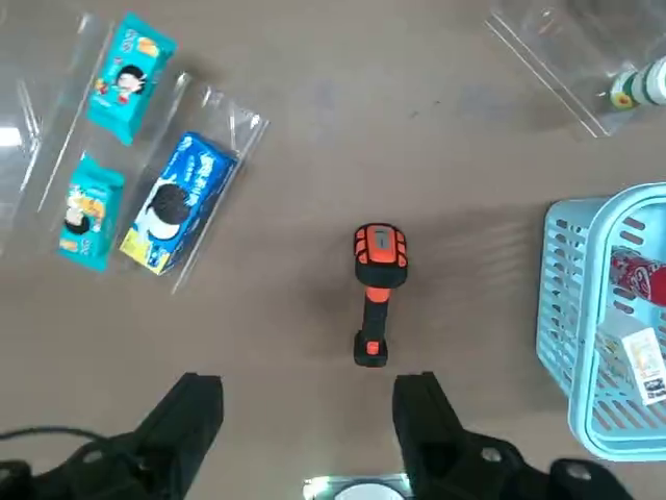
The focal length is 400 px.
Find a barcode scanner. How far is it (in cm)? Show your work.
Location: (375, 293)
Opposite edges: (380, 223), (380, 366)
Apparent size = 366 - 223 = 143 px
True size ≈ 20.1 cm
Distance from the camera = focal length * true size / apparent size = 400 * 20.1 / 143 = 56.2 cm
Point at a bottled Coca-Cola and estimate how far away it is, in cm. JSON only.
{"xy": [637, 277], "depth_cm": 50.5}
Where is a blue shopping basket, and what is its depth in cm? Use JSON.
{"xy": [562, 302], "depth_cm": 52.3}
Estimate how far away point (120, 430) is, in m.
0.680
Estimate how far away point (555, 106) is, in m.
0.542
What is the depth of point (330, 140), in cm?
55.7
